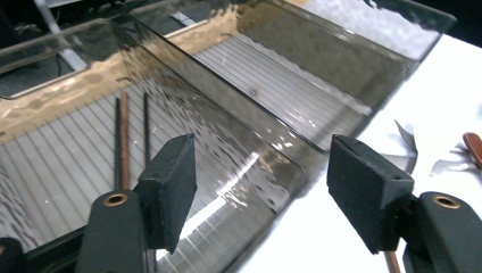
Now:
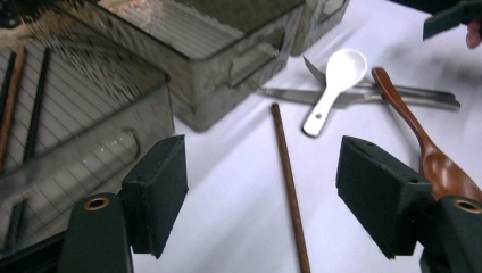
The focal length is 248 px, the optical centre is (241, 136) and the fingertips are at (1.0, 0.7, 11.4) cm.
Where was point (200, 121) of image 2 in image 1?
[303, 182]
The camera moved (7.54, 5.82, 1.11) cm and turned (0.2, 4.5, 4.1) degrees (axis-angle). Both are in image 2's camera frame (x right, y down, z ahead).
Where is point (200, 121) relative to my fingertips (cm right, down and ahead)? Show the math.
Same point in image 1: (303, 182)
Lens distortion: small
Without the rotation = (303, 182) rotated by (-0.2, -4.5, -4.1) degrees = (286, 178)
Disparity in x = 286 - 200 = 86 px
Pixels from centre = 286 - 241 = 45 px
Depth = (focal length · move right - pixels from centre · move ahead) / disparity = (248 · 7.54 - 45 · 1.11) / 86 = (1869.92 - 49.95) / 86 = 1819.97 / 86 = 21.2 cm
Right of the camera = (x - centre x) · depth / focal length = (200 - 241) · 21.2 / 248 = -3.5 cm
Down from the camera = (y - centre y) · depth / focal length = (121 - 136) · 21.2 / 248 = -1.3 cm
From the fingertips = (right, down, depth) - fingertips = (-3.5, -1.3, 21.2) - (1.0, 0.7, 11.4) = (-4.5, -2.0, 9.8) cm
Between the fingers? no
